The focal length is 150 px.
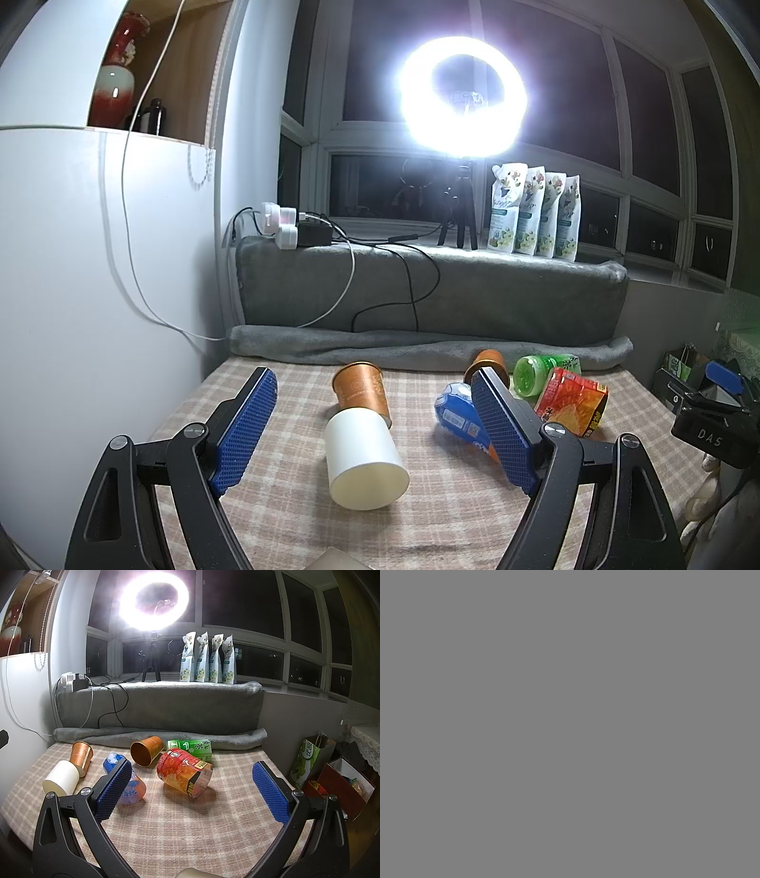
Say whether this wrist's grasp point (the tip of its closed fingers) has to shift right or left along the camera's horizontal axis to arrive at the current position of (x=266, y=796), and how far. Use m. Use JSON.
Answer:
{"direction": "right", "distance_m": 0.051}

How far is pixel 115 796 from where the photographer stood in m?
0.077

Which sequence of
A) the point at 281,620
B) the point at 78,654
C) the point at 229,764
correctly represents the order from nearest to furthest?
the point at 229,764
the point at 78,654
the point at 281,620

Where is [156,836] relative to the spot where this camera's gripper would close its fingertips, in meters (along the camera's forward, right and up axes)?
(0.055, -0.060, -0.161)

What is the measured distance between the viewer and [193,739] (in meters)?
0.444

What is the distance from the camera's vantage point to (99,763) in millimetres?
361

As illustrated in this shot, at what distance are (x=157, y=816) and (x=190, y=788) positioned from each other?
8.5 cm

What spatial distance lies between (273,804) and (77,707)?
637mm

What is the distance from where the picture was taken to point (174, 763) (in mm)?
276

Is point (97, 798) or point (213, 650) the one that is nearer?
point (97, 798)

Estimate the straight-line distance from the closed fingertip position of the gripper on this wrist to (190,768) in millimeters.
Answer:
145

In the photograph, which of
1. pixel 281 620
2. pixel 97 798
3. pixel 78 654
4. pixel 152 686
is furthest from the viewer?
pixel 281 620

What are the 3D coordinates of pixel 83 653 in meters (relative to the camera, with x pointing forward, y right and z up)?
(0.634, -0.639, 0.397)

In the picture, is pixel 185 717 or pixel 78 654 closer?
pixel 185 717

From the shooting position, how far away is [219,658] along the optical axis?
1.918 feet

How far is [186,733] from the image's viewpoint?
46.1 centimetres

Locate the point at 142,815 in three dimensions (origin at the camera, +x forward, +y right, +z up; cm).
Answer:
(22.5, -9.2, -18.3)

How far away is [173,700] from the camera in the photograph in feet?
1.514

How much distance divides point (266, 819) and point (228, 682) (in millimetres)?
553

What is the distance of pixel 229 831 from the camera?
0.634 feet

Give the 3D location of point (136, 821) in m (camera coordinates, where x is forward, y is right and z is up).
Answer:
(0.209, -0.100, -0.188)

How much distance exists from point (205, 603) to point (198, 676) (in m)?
0.901

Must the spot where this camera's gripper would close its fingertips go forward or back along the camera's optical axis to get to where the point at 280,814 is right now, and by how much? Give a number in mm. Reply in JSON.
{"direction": "back", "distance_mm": 69}

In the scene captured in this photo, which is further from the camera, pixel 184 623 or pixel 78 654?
pixel 184 623

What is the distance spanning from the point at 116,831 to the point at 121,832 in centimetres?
1.0

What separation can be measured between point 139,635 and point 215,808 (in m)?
1.276

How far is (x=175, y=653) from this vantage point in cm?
115.0
